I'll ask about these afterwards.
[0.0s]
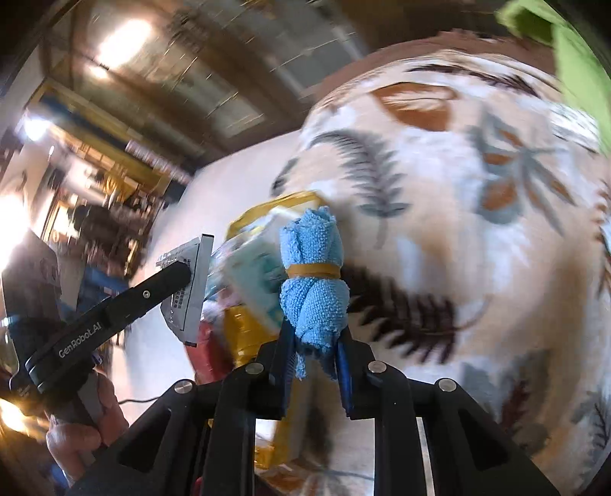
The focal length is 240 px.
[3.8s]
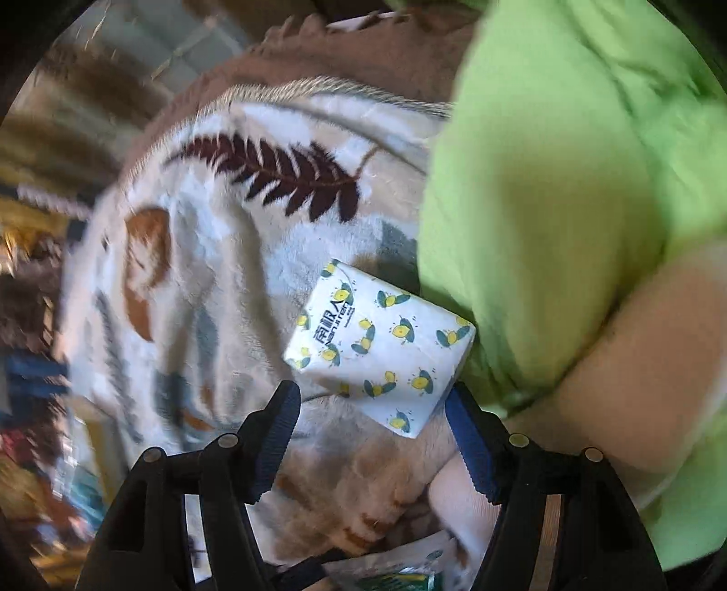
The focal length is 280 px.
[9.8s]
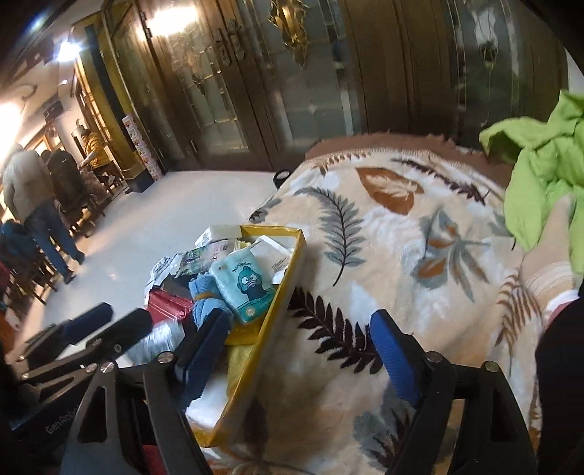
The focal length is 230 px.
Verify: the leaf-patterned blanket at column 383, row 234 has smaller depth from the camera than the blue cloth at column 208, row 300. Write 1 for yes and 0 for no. 0
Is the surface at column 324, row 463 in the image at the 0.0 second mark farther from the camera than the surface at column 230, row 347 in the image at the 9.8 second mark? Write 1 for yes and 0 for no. 0
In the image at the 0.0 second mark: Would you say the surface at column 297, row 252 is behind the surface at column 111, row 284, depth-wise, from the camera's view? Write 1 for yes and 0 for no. 0
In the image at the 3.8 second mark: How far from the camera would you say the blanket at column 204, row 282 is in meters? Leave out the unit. 0.158
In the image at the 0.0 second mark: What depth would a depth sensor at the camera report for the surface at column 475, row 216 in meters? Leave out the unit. 0.169
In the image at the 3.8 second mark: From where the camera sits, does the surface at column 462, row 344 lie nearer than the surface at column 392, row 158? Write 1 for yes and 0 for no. 1
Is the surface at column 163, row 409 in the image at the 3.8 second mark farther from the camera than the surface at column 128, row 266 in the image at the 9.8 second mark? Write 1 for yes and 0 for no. 0
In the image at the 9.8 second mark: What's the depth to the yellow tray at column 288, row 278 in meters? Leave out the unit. 0.271
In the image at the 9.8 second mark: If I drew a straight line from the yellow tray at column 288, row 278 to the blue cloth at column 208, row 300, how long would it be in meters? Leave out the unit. 0.100
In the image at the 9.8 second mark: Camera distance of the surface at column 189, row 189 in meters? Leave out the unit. 1.662
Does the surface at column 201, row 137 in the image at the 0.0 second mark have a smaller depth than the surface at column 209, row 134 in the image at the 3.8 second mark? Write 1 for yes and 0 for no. 0
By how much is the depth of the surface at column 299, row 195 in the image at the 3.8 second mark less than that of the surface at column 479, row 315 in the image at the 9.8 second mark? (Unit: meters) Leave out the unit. 0.064
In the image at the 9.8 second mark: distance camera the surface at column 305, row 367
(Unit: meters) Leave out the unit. 0.234
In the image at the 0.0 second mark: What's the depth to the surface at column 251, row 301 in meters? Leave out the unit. 0.184
